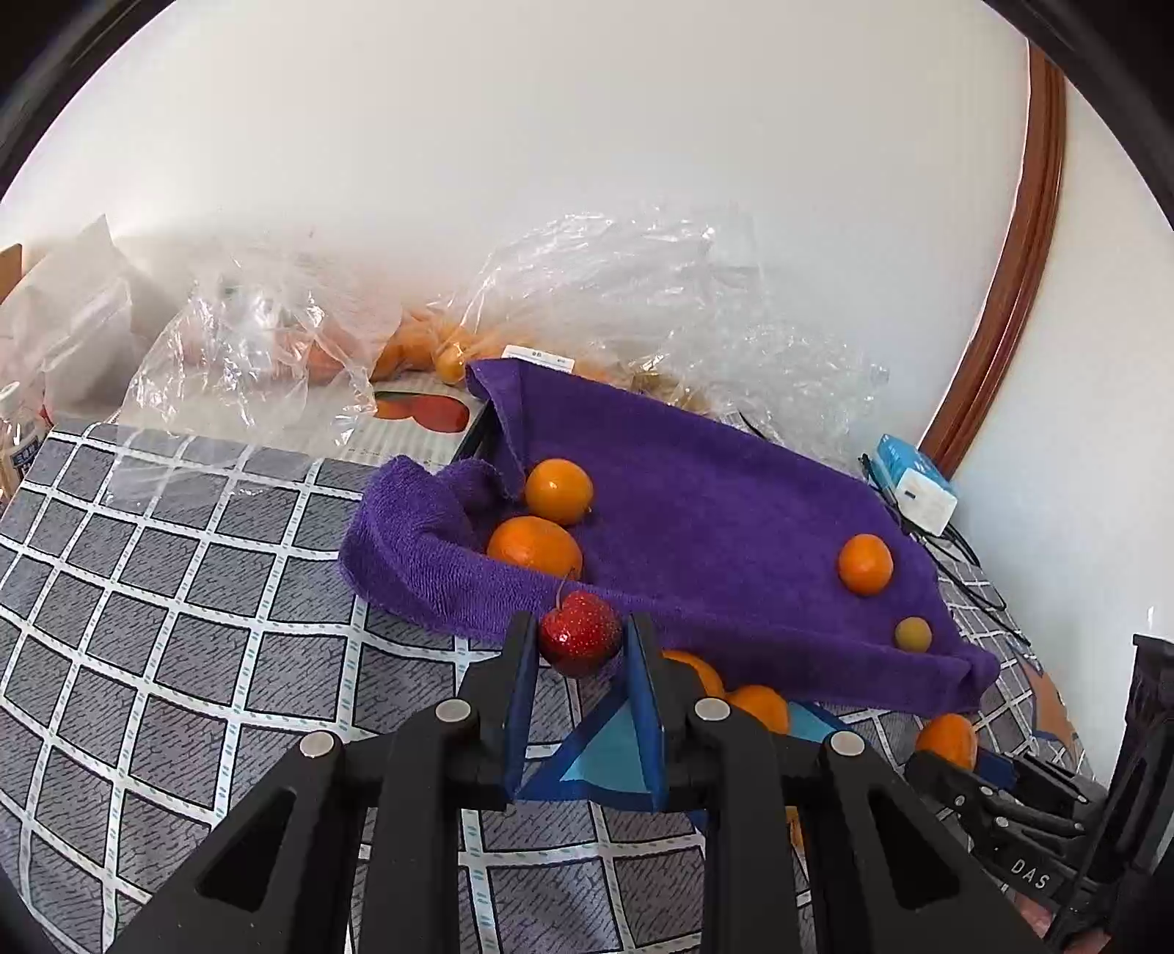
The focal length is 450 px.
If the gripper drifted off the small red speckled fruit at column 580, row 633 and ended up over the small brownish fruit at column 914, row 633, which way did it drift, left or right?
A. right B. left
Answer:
A.
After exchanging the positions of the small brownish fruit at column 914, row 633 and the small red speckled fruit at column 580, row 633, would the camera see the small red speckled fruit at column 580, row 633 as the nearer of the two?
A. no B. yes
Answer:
A.
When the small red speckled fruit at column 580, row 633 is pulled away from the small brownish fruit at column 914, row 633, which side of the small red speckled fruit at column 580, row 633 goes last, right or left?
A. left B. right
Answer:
B.
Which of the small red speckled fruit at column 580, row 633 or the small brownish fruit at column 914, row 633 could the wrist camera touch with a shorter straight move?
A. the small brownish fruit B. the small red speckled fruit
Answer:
B.
